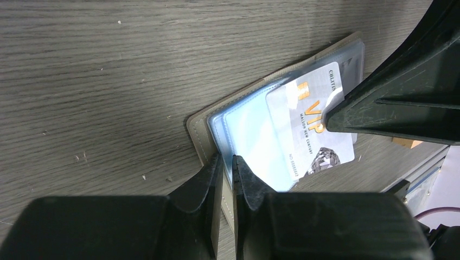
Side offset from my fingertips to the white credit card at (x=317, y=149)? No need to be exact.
Around 7 centimeters right.
